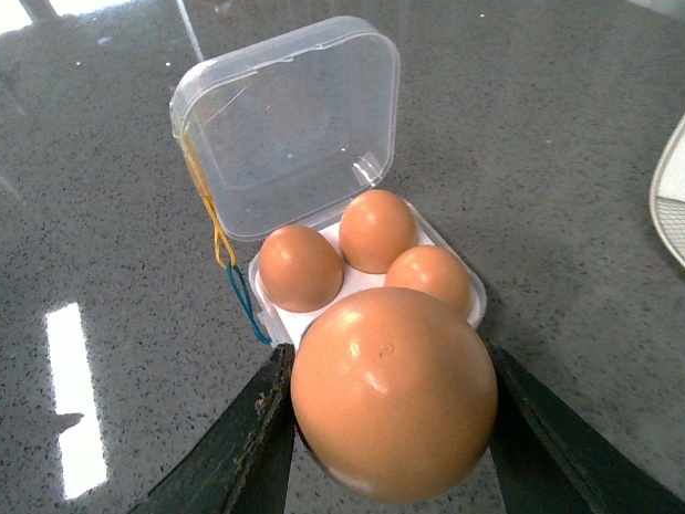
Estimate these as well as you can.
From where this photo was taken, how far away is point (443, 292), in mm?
197 millimeters
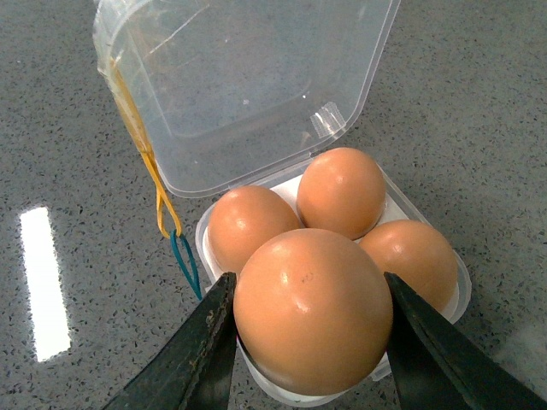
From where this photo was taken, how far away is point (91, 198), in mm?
221 millimeters
